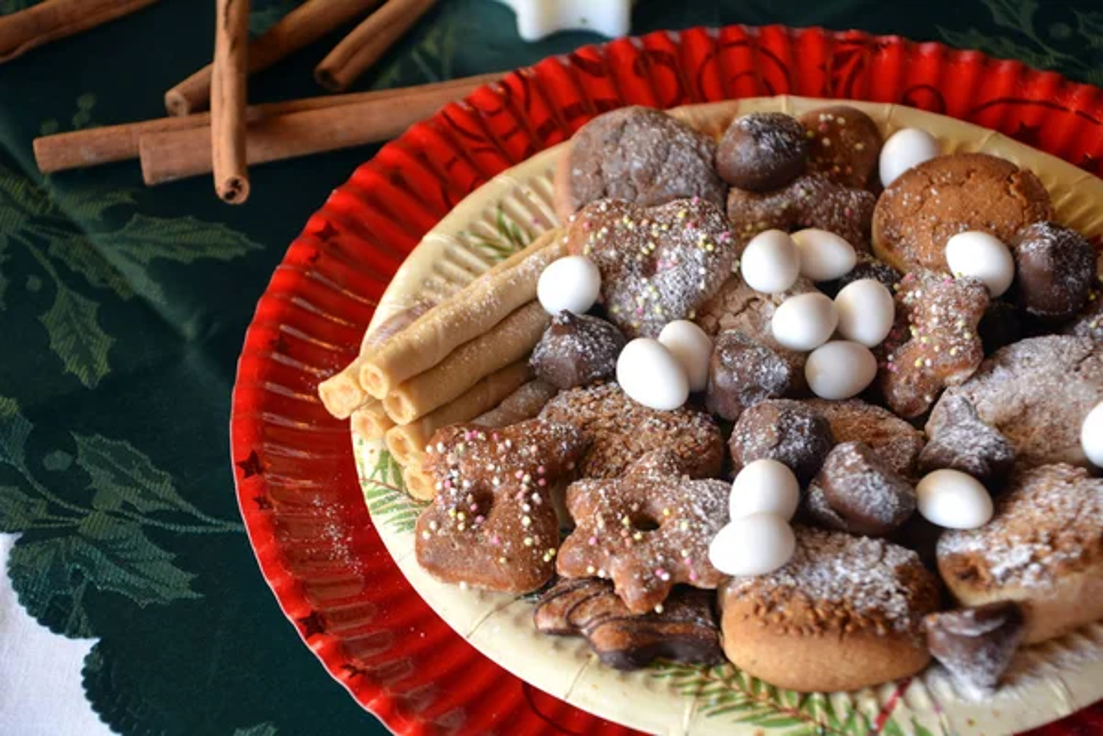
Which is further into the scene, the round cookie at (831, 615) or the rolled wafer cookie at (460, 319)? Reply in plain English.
For the round cookie at (831, 615) versus the rolled wafer cookie at (460, 319), the deeper object is the rolled wafer cookie.

